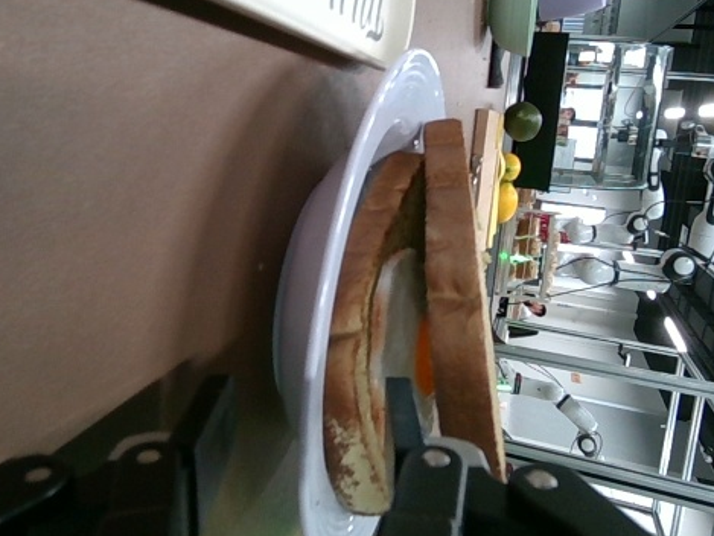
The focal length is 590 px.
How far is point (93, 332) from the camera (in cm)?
12.6
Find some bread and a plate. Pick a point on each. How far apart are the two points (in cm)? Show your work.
Bread: pixel (465, 367), depth ~ 19.8 cm
Plate: pixel (299, 297), depth ~ 18.4 cm
Gap in the image plane ~ 6.0 cm
Depth gap = 19.8 - 18.4 = 1.4 cm
Distance = sqrt(gap in the image plane**2 + depth gap**2) = sqrt(6.0**2 + 1.4**2) = 6.2 cm
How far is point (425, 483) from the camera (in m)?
0.107
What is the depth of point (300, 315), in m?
0.183
